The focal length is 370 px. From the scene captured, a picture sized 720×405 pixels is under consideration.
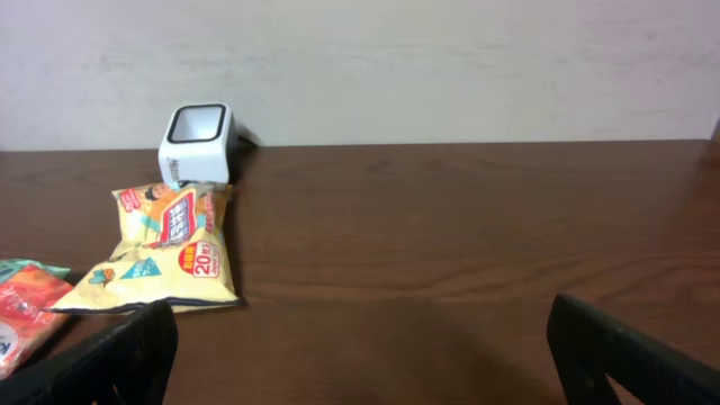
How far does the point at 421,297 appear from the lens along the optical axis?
315 millimetres

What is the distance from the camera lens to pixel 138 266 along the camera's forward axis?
29.8 cm

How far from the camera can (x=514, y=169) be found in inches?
20.40

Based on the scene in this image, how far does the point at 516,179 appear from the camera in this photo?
49.2cm

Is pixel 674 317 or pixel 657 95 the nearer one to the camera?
pixel 674 317

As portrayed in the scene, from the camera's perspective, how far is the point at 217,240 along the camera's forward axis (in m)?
0.33

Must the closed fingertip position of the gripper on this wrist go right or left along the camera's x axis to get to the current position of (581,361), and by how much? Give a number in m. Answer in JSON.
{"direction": "right", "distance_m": 0.051}

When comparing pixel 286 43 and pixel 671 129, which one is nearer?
pixel 286 43

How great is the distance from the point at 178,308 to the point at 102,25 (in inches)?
18.87

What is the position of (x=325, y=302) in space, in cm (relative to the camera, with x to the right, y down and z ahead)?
(-2.7, 8.8, 31.6)

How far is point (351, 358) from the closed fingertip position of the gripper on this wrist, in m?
0.19

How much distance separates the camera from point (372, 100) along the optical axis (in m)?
0.58

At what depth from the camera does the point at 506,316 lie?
29.3 centimetres

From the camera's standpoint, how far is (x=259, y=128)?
60.6 cm

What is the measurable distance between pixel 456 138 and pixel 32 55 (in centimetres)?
67.6

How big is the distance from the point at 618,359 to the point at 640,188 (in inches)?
19.78

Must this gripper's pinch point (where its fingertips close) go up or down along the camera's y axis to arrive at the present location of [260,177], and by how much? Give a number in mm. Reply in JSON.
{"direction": "up", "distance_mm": 69}

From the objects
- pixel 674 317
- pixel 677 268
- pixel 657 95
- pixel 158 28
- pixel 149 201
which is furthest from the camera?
pixel 657 95

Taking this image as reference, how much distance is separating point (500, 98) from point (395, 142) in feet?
0.59

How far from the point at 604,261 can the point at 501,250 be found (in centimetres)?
9.4

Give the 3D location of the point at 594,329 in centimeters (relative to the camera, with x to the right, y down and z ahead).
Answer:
(5.0, 2.7, 7.6)

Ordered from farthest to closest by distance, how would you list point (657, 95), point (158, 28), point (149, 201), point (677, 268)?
point (657, 95) > point (158, 28) > point (149, 201) > point (677, 268)

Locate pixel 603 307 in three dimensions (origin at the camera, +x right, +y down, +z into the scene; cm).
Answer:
(20.3, 8.8, 29.6)

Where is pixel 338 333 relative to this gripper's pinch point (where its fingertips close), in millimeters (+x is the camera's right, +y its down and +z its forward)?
(-14, 70, 192)

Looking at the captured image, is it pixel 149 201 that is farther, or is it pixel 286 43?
pixel 286 43

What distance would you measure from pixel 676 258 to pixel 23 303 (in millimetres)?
564

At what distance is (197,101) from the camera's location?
585mm
